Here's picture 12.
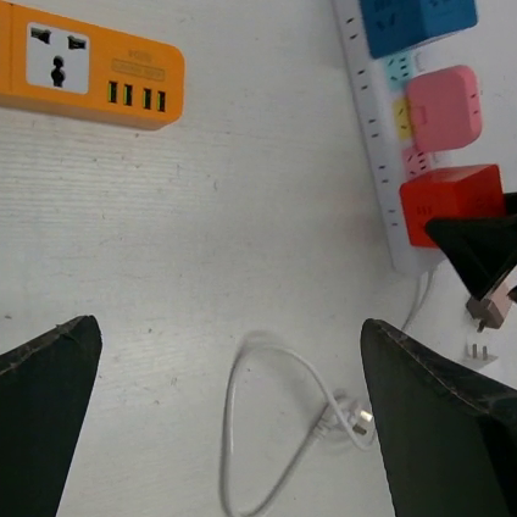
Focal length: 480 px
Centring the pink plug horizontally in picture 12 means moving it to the left.
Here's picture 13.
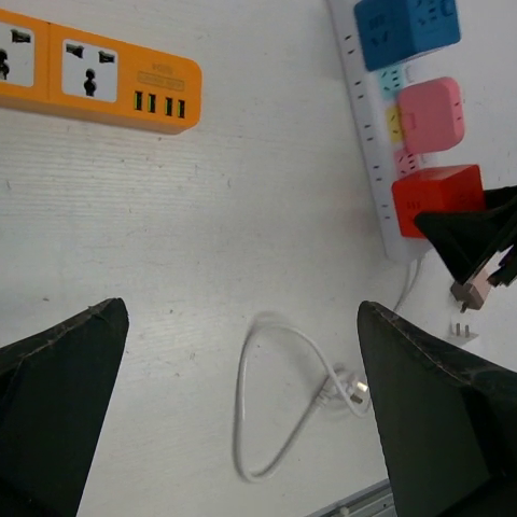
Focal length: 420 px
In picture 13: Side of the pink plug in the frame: right.
